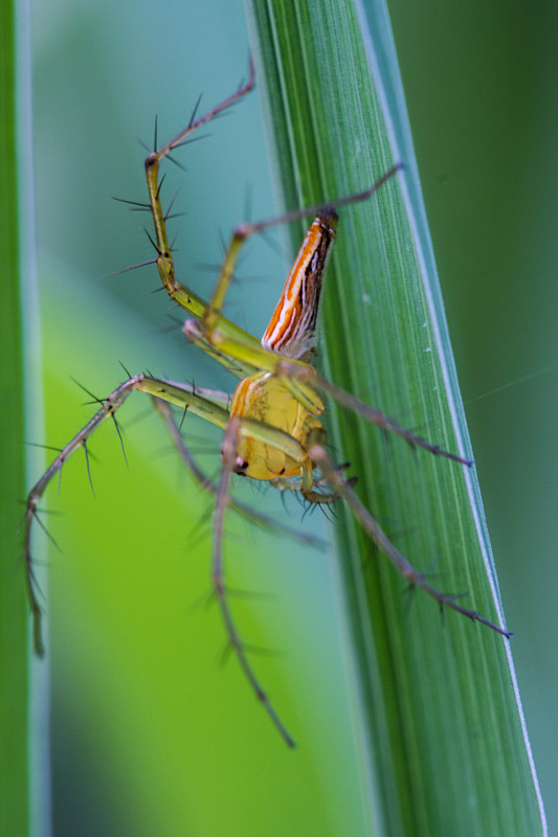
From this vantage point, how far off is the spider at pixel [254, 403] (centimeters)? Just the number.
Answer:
4.0
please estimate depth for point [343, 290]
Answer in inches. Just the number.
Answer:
1.4
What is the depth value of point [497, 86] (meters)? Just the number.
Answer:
0.048
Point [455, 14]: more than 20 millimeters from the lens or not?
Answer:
yes
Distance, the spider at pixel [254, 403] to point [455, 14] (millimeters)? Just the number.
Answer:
21
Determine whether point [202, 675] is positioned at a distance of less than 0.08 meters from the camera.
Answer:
yes
